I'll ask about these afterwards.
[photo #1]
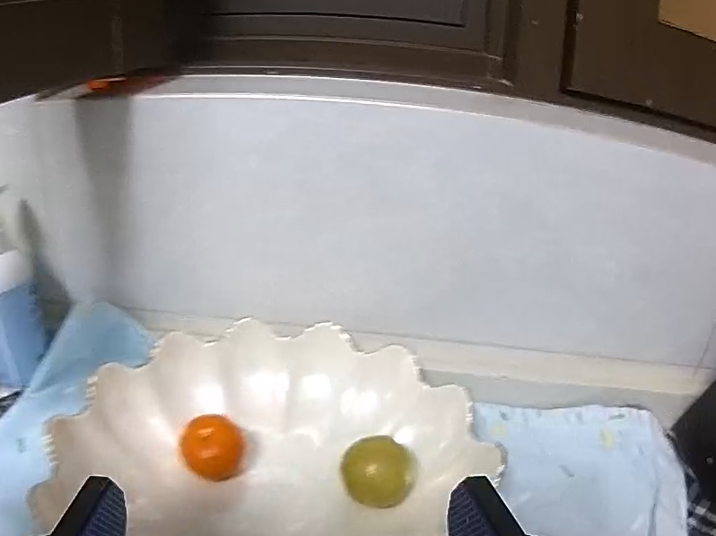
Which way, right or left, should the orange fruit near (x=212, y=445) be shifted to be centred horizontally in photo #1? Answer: right
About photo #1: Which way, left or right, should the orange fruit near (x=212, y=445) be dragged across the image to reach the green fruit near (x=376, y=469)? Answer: right
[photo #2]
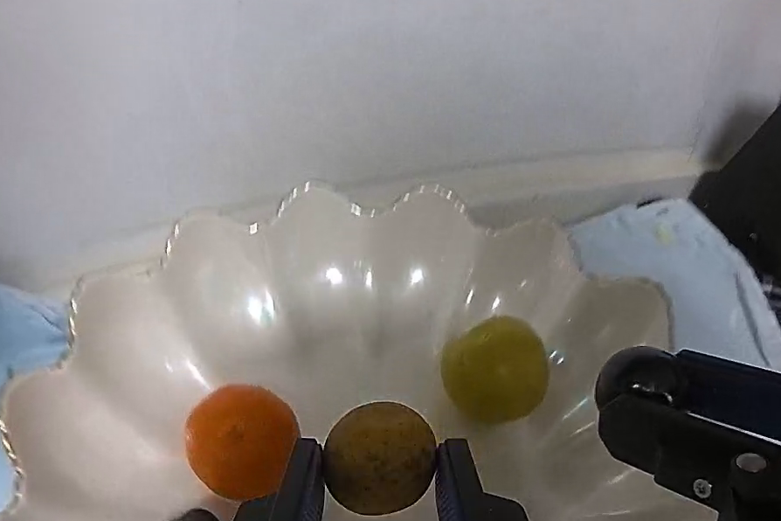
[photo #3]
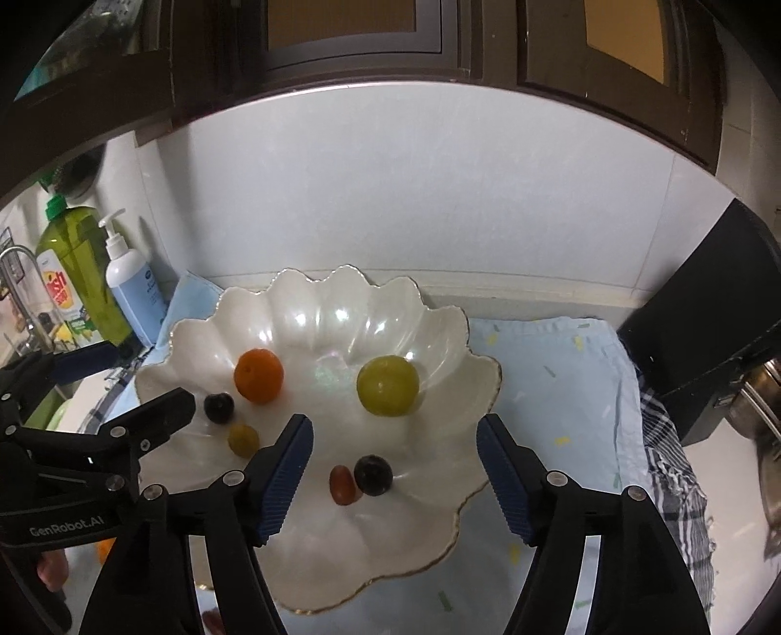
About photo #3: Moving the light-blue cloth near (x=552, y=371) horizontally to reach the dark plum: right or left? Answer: left
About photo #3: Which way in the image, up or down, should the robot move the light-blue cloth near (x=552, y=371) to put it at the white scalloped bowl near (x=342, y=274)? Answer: up
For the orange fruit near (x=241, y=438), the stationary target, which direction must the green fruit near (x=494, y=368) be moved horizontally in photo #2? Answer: left
